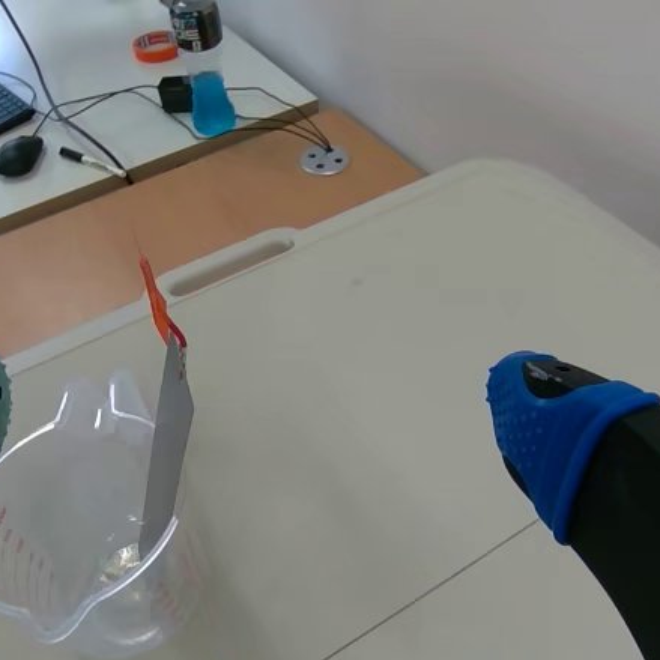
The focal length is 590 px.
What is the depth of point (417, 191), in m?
0.481
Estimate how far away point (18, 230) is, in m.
0.829
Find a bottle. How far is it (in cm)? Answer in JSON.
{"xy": [202, 48], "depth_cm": 82.7}
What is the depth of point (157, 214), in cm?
82.9
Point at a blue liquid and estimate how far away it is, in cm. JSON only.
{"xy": [212, 112], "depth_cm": 91.5}
